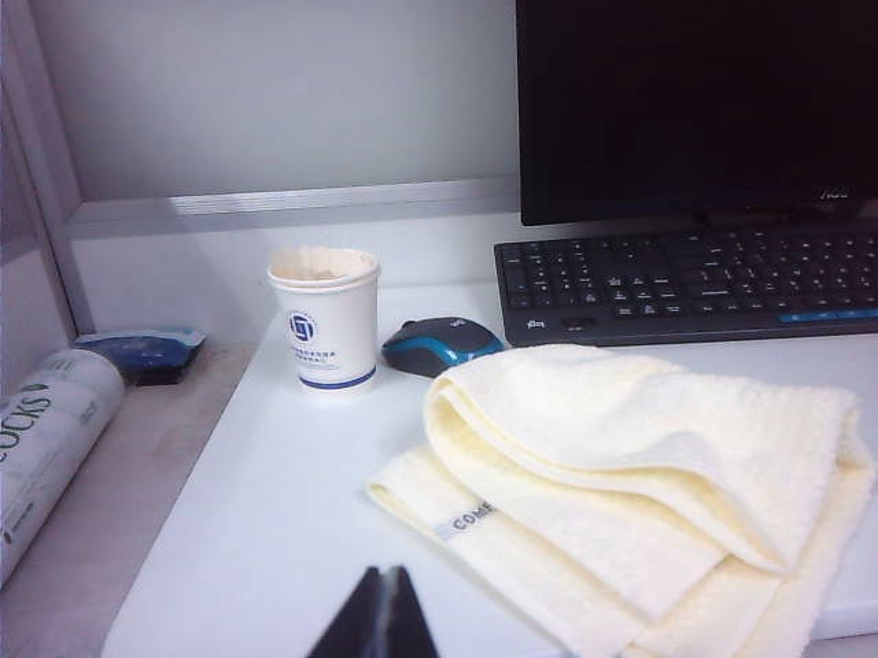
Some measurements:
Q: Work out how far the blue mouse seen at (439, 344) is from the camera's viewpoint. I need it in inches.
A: 17.6 in
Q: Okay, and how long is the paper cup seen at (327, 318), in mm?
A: 101 mm
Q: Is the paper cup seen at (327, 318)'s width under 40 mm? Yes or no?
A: No
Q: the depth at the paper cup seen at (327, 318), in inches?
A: 15.6 in
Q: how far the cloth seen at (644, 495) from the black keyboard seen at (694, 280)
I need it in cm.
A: 29.7 cm
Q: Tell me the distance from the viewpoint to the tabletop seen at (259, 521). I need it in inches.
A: 12.8 in
